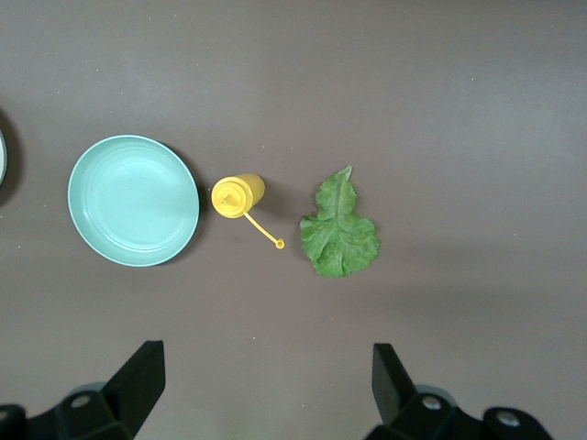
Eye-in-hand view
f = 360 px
Camera distance of the spot at (41, 359), in cm? Tell me briefly.
It's 61.2 cm away.
What's the 3D distance the spot at (85, 41) to the spot at (71, 109), in cm? Tell me briefly.
Just about 10.0 cm.
Tell me the distance between the camera and the spot at (525, 98). Report lengths in cm. Tell me briefly.
Its depth is about 50.7 cm.
The spot at (334, 367) is how far from the camera, in cm? Tell me briefly.
59.8 cm.
What's the as-the-crow-flies distance from the spot at (41, 359) to the spot at (334, 367), in cm? Tell me briefly.
About 50.8 cm.
Tell me the distance from the viewpoint to the spot at (528, 71). Report lengths in cm. Tell me briefly.
Somewhere near 50.0 cm.
From the camera, how far is the spot at (122, 63), in cm? Tell me briefly.
51.5 cm or so.
Say the depth of the spot at (71, 109). Report lengths in cm. Tell me briefly.
Looks like 53.0 cm.
